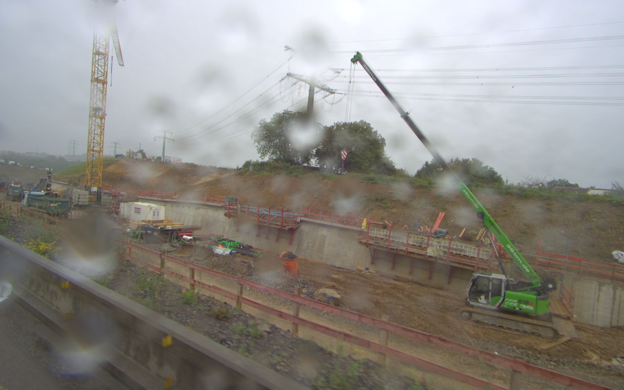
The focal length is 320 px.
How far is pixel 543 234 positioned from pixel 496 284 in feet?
48.0

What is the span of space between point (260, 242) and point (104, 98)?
105ft

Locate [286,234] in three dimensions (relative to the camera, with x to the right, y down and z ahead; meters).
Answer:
(-3.32, 3.62, 38.82)

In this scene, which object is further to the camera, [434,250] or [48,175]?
[48,175]

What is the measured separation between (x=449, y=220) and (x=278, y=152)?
43.2 metres

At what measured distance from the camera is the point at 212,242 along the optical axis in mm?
36071

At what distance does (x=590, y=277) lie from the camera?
23.3 m

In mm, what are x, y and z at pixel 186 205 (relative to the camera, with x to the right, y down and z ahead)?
(-20595, 307, 52055)

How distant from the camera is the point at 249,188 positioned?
5420cm

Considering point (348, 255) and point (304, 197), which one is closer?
point (348, 255)

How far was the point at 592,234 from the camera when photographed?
27.4 m

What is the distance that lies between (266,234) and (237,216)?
427cm

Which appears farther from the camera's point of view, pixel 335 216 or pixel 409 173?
pixel 409 173

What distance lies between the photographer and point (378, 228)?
29.2m

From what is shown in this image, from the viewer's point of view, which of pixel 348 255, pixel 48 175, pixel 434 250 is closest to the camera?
pixel 434 250

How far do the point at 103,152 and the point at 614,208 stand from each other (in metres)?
62.4

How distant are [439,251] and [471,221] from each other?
847cm

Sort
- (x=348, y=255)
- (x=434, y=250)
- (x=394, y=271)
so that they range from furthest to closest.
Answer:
1. (x=348, y=255)
2. (x=394, y=271)
3. (x=434, y=250)

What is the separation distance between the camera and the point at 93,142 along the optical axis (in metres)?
47.2

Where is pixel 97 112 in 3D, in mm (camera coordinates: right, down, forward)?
(-32699, -13300, 48529)

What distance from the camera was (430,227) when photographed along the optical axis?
32.8 metres

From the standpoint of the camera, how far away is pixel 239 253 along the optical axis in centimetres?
3177

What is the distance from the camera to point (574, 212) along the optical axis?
30.1 meters
